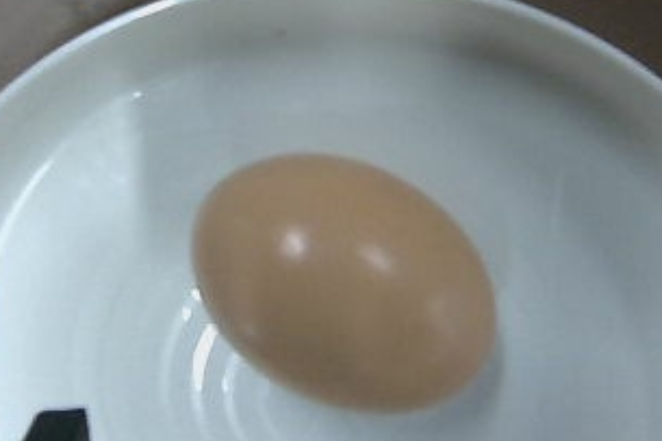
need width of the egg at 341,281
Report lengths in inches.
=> about 2.5 in
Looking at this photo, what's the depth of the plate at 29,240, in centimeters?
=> about 20.1 cm
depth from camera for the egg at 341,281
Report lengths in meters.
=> about 0.194 m
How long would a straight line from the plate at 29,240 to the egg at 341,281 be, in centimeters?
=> about 6.3 cm
